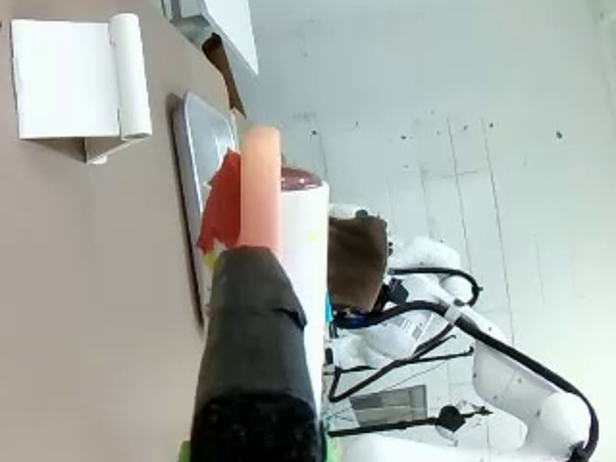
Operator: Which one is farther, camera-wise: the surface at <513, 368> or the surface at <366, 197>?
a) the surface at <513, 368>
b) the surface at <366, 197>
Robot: b)
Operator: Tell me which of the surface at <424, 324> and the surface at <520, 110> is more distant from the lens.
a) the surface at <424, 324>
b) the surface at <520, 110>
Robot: b)
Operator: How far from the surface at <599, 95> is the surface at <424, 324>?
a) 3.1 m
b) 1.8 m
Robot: a)
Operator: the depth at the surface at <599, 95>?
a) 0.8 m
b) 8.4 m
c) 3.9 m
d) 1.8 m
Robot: c)
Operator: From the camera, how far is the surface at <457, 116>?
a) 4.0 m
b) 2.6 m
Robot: a)
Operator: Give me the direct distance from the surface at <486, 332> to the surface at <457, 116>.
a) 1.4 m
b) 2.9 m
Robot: b)
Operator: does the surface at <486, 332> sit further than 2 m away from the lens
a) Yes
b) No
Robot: b)
